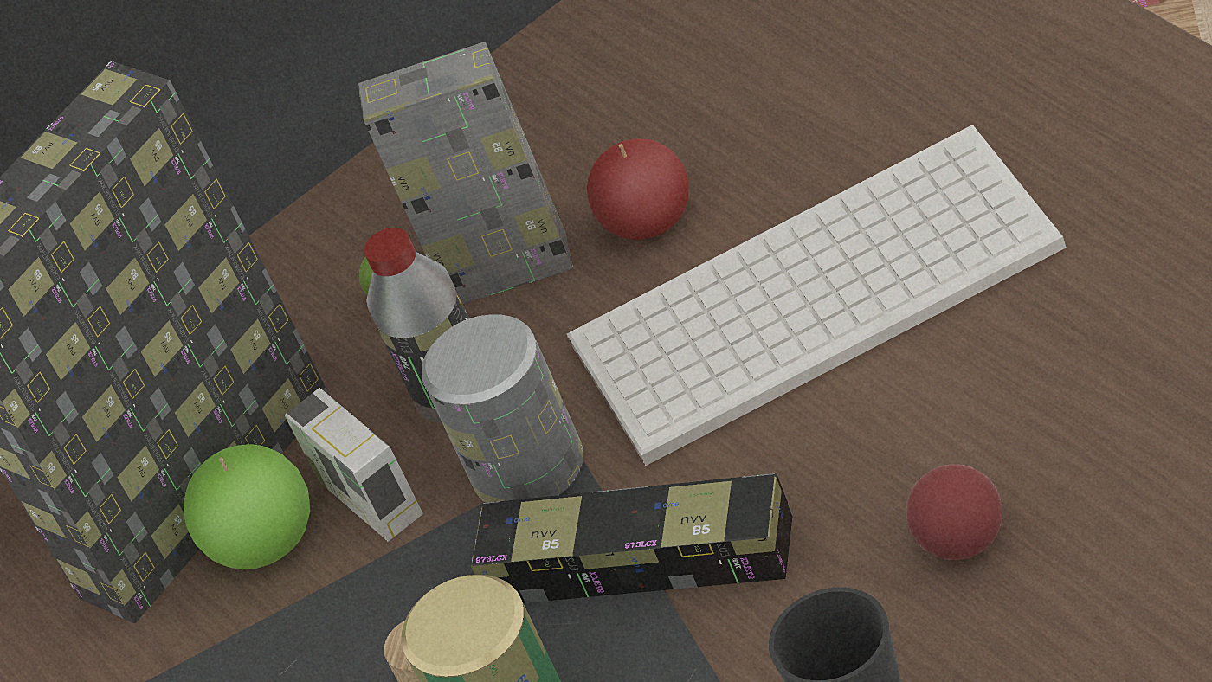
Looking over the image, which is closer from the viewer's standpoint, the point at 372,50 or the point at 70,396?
the point at 70,396

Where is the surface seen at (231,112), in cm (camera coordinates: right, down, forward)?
(-27.0, -16.5, 266.6)

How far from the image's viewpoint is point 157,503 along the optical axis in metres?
2.340

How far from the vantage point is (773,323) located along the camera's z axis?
7.717 ft

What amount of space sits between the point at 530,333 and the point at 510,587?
0.202m

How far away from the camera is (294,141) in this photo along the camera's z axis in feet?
8.905

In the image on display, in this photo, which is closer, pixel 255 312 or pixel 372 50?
pixel 255 312

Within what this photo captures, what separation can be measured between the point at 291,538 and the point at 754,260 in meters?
0.350

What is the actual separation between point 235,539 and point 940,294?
469 mm

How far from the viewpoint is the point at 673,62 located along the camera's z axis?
257.6 cm

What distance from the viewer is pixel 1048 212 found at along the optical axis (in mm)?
2370

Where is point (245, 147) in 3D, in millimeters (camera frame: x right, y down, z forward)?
(-262, -141, 2689)

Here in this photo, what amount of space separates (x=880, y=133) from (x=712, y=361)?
0.746ft

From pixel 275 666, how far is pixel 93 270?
27.2cm

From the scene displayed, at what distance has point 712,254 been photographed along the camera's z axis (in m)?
2.433

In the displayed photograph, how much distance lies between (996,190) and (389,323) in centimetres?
39.8

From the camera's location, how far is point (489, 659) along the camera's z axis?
2099 millimetres

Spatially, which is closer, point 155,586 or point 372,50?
point 155,586

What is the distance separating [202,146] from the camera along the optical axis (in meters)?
2.282

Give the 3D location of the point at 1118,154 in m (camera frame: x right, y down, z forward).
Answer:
(0.331, -0.121, 2.388)

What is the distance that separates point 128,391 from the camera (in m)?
2.290
